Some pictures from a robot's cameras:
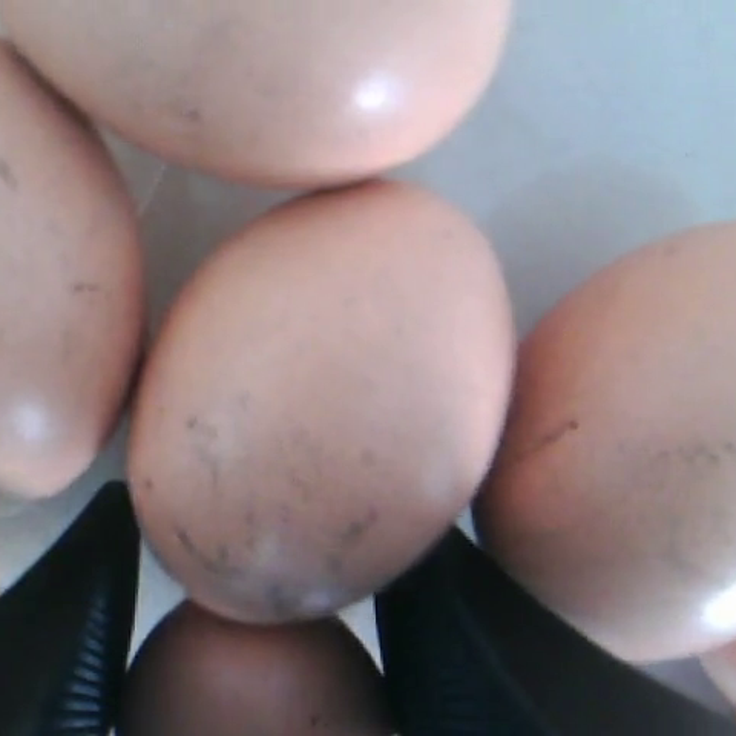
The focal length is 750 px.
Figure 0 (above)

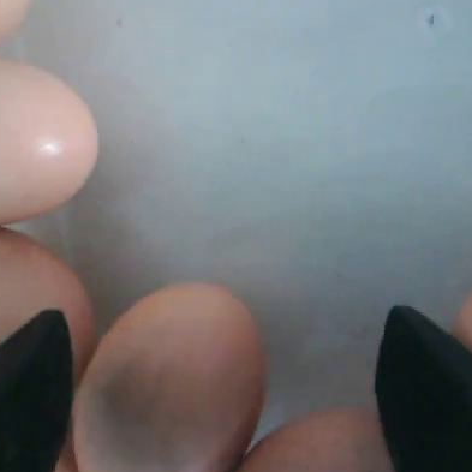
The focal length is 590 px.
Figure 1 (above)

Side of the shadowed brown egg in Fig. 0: left.
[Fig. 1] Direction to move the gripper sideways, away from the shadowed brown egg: left.
